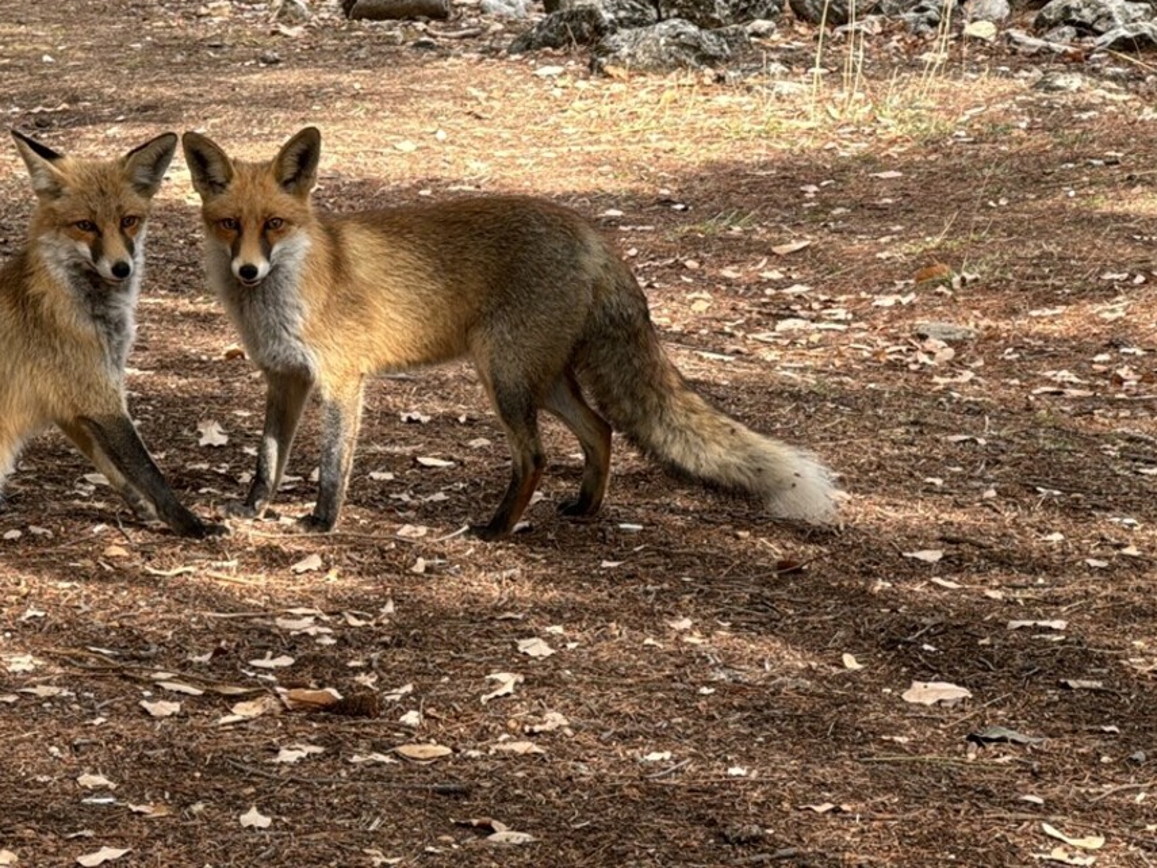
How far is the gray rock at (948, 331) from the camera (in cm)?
895.3
